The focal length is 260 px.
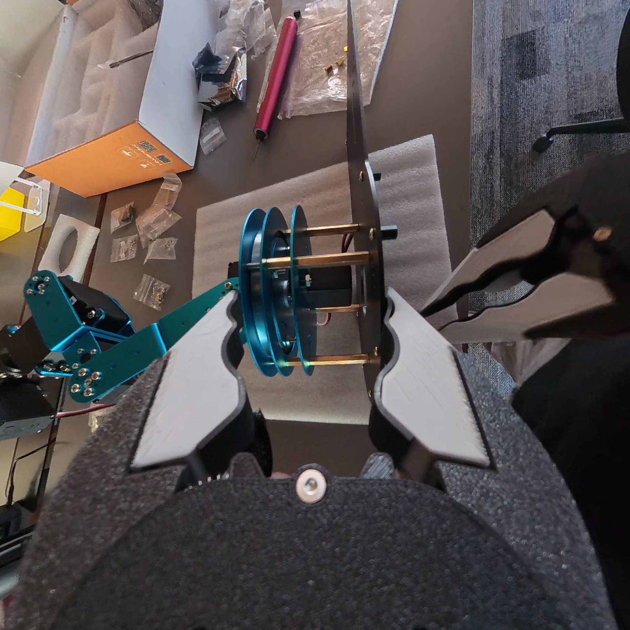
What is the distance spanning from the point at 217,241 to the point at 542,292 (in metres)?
0.343

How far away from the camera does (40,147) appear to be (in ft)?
1.464

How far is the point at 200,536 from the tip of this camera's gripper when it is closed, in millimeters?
121

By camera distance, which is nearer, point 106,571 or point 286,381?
point 106,571

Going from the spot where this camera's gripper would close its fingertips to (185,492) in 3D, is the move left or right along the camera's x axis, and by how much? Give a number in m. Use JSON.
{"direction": "left", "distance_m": 0.025}

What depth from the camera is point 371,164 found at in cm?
28.6

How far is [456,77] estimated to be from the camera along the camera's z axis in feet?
0.881

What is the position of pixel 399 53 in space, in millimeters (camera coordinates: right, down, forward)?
(95, -295, 298)

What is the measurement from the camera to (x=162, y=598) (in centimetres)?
3.9

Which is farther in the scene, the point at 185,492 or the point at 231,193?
the point at 231,193

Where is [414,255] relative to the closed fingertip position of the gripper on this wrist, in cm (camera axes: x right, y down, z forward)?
(9.6, -4.3, 10.1)

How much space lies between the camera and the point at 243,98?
1.244ft

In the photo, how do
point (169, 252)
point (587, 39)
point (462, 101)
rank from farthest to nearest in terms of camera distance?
point (587, 39), point (169, 252), point (462, 101)

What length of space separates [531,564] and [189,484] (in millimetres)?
66

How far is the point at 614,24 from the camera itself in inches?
44.77

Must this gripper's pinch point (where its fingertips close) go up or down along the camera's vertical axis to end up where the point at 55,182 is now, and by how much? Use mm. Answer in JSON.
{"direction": "up", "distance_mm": 218}

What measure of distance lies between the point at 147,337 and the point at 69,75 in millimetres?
617

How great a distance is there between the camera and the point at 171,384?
0.256ft

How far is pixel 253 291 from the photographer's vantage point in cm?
14.6

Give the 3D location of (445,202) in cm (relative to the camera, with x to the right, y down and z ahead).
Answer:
(12.5, -10.7, 25.3)

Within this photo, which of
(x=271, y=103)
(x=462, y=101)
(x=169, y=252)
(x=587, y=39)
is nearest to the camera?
(x=462, y=101)

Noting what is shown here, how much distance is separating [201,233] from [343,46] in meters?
0.296

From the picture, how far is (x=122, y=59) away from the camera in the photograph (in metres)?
0.400

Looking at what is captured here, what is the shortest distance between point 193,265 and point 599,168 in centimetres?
39.2

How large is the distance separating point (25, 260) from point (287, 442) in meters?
1.500

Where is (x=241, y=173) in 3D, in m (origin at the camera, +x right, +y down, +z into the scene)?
(-0.101, -0.193, 0.362)

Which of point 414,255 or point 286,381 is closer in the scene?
point 414,255
